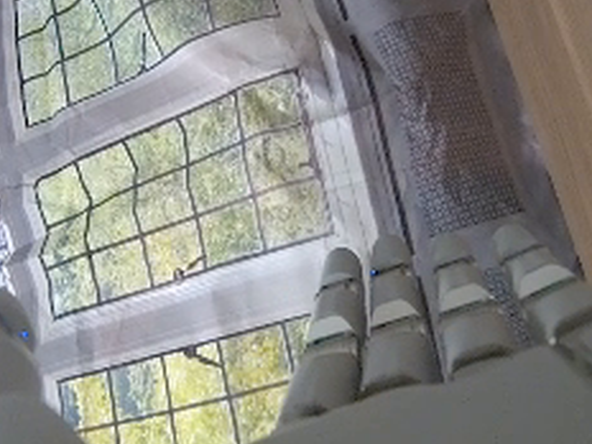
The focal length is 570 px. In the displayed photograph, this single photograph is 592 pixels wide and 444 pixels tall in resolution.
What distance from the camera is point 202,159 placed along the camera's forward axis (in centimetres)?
59.6

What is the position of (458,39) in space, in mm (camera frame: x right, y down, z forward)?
(167, -172, 597)

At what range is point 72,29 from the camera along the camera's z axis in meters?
0.684

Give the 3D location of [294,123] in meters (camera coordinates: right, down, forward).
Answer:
(-0.002, -0.089, 0.573)

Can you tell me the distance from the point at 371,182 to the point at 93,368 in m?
0.354

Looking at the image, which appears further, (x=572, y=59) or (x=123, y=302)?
(x=123, y=302)

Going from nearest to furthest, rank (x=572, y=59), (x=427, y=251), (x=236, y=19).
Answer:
(x=572, y=59)
(x=427, y=251)
(x=236, y=19)

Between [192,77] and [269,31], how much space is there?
91 mm

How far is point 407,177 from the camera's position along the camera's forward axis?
553mm

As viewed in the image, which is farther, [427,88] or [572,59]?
[427,88]

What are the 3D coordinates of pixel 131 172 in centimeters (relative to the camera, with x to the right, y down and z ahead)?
(-18.2, -4.9, 62.9)

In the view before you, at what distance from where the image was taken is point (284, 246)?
558mm

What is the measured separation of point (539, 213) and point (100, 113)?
0.480 m

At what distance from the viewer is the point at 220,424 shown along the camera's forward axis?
0.558 m

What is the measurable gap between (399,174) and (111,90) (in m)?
0.338

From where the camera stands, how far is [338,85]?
57.6 centimetres

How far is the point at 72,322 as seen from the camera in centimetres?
63.3

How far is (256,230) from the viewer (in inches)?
22.32

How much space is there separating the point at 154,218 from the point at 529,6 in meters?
0.402

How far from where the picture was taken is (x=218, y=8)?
0.606 metres

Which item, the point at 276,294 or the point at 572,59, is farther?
the point at 276,294

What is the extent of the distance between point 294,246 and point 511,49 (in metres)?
0.277

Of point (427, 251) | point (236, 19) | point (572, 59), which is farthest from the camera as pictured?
point (236, 19)
